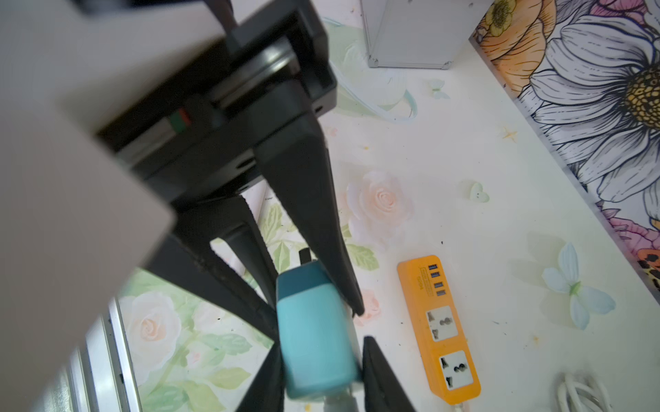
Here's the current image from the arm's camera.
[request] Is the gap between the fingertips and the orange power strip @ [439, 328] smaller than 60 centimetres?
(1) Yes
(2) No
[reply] (1)
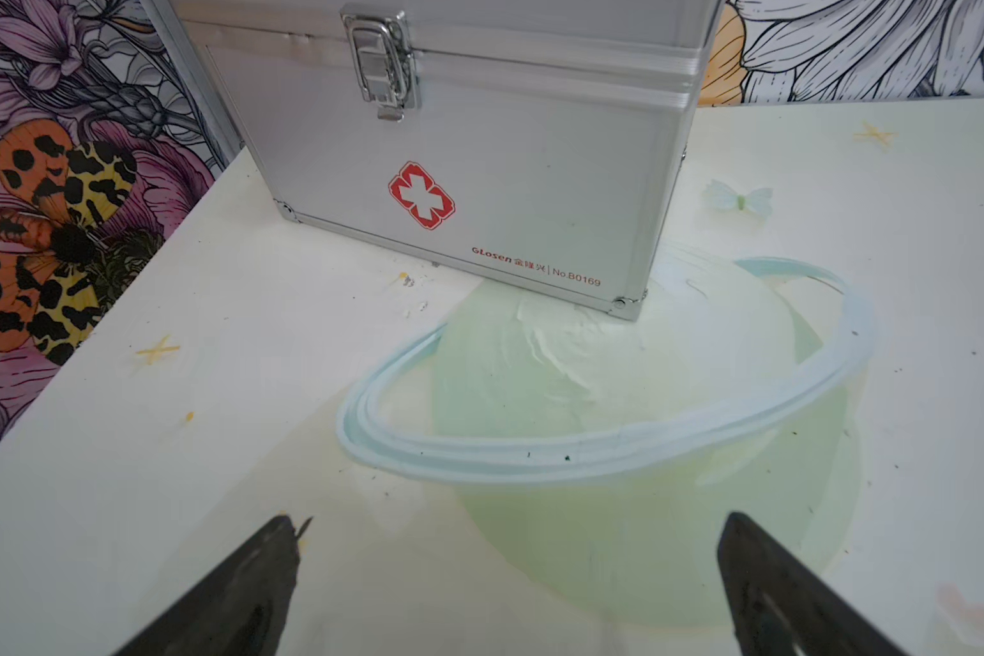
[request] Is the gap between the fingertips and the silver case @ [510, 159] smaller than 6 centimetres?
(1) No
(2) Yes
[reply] (1)
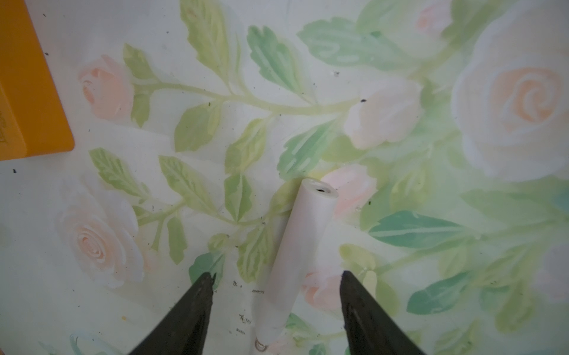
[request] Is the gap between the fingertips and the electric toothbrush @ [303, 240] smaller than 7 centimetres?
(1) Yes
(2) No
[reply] (1)
